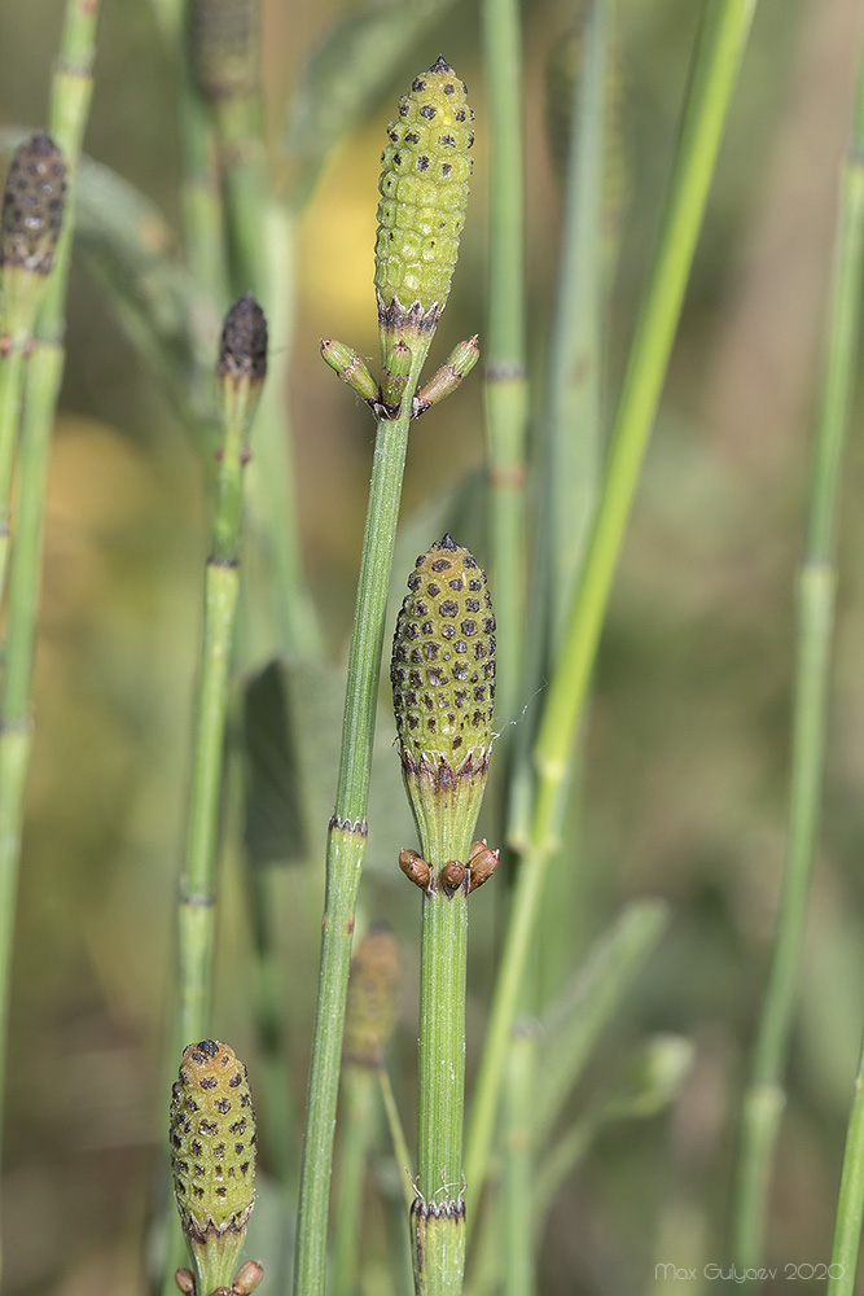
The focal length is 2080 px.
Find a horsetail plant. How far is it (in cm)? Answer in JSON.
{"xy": [215, 651], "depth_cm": 13.7}
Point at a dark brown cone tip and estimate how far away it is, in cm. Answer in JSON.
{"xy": [244, 342], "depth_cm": 13.3}
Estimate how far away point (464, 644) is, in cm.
11.3
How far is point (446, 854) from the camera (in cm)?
11.7
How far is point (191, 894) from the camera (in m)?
0.14
